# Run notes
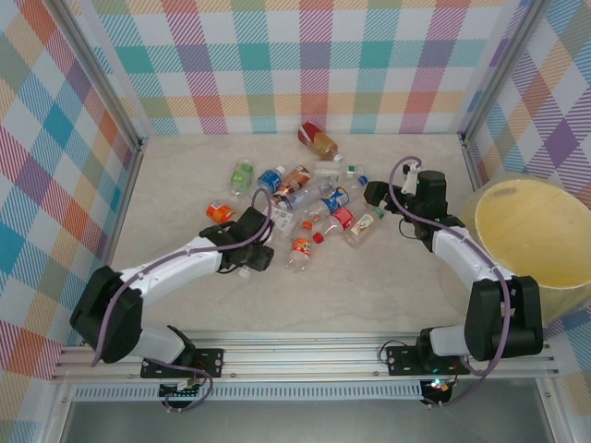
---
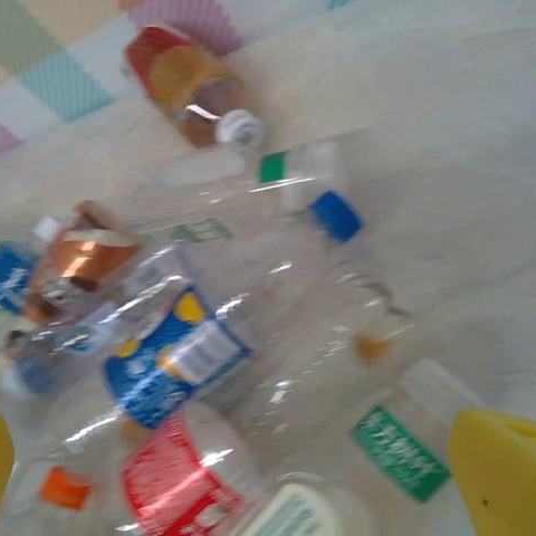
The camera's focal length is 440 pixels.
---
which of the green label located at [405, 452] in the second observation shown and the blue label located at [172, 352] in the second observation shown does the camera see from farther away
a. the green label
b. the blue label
b
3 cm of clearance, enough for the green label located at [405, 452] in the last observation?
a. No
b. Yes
b
